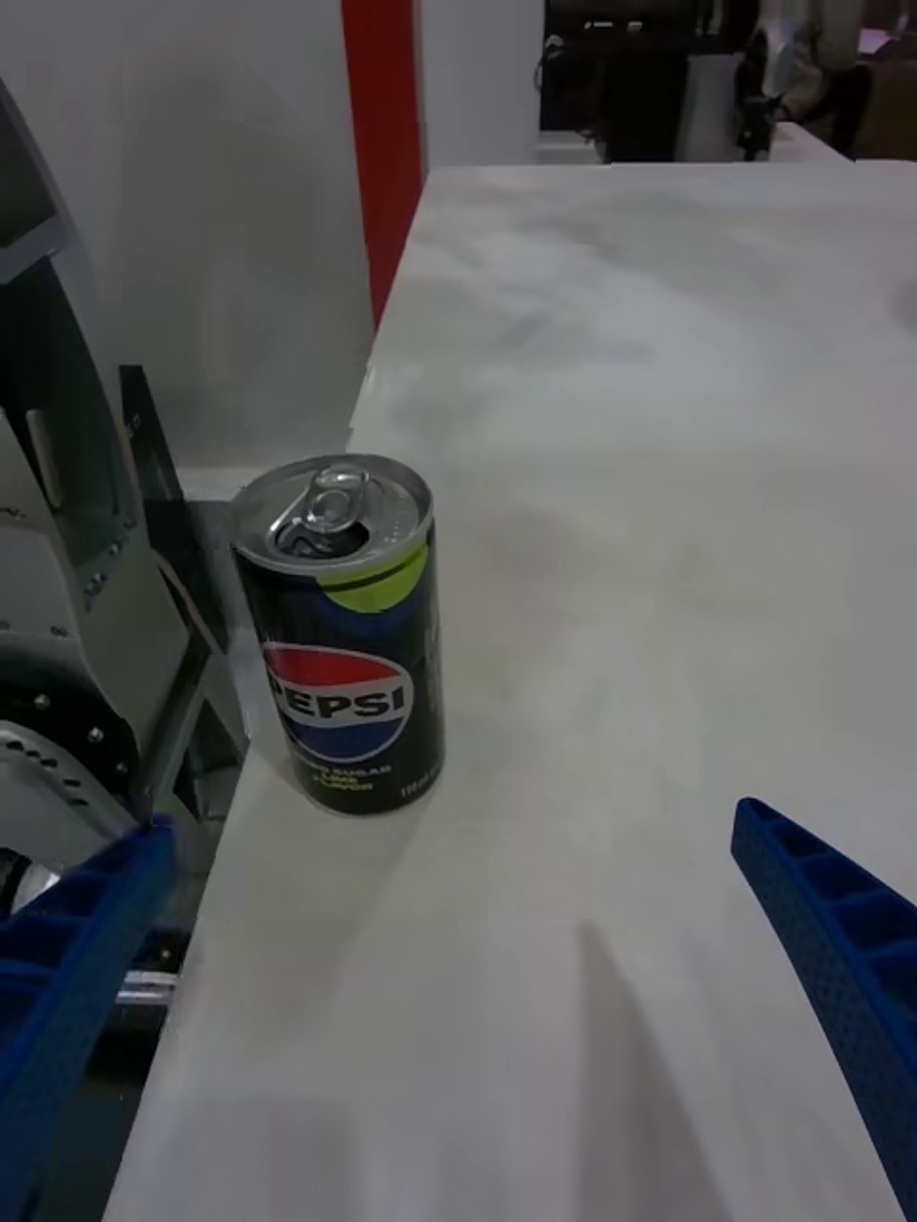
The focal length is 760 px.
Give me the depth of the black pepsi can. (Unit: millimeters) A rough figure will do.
177
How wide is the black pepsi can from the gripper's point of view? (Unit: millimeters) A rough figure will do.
47
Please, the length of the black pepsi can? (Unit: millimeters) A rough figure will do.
106
